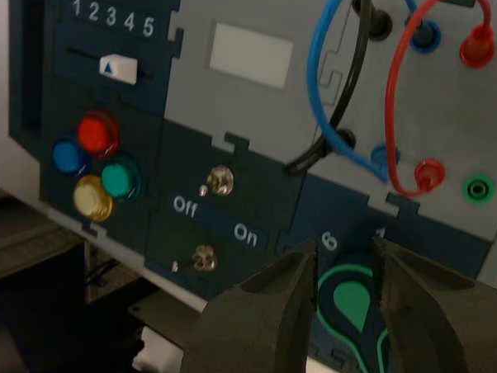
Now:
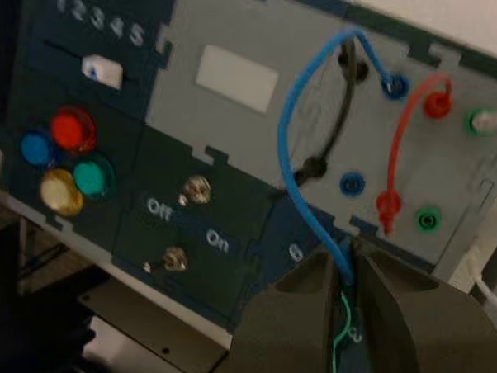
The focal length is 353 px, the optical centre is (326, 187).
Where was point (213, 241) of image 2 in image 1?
[241, 235]
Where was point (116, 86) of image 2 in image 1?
[133, 82]
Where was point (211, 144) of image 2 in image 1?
[231, 131]
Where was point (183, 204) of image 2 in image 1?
[206, 197]
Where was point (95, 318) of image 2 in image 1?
[145, 329]
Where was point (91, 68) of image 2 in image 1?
[107, 68]
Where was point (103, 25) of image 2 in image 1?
[118, 23]
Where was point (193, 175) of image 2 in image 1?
[215, 166]
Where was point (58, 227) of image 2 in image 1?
[93, 234]
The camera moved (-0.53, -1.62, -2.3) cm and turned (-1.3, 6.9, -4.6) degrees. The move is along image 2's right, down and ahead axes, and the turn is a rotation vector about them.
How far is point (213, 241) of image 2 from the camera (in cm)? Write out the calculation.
In image 1: (241, 235)
Lens distortion: small
With the camera's turn undone = (241, 235) rotated by (1.3, -6.9, 4.6) degrees = (191, 220)
Shift in x = 191 - 213 = -22 px
Pixels from centre = 191 - 326 = -135 px
Depth = (focal length * move right - pixels from centre * move ahead) / shift = (353 * (-0.53) - (-135) * (-2.3)) / (-22) = (-187.09 - 310.5) / (-22) = -497.59 / (-22) = 22.6 cm
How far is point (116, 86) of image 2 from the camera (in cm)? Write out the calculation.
In image 1: (133, 82)
Lens distortion: small
With the camera's turn undone = (133, 82) rotated by (1.3, -6.9, 4.6) degrees = (82, 46)
Shift in y = 46 - 86 = -40 px
Pixels from centre = 46 - 187 = -141 px
Depth = (focal length * move down - pixels from centre * move ahead) / shift = (353 * (-1.62) - (-141) * (-2.3)) / (-40) = (-571.86 - 324.3) / (-40) = -896.16 / (-40) = 22.4 cm
